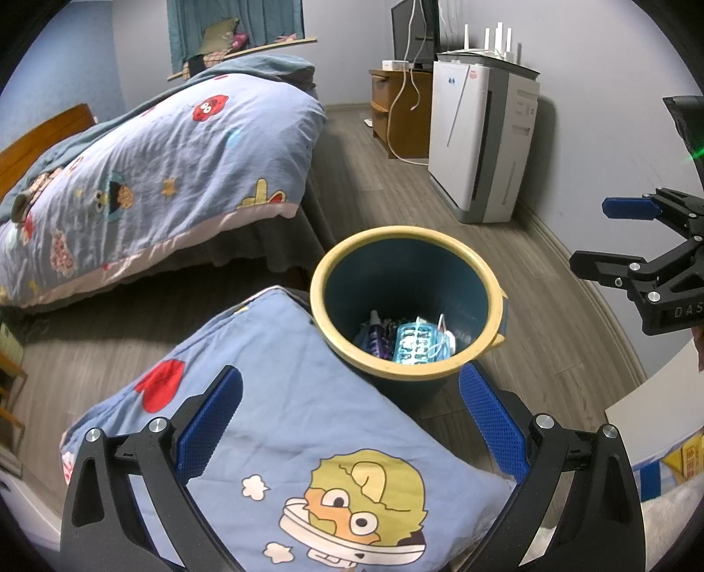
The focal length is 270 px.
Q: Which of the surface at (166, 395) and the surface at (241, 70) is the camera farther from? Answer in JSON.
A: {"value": "surface at (241, 70)"}
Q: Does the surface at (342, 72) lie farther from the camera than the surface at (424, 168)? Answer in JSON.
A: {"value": true}
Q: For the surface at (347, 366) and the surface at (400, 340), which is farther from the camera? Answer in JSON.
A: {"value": "surface at (400, 340)"}
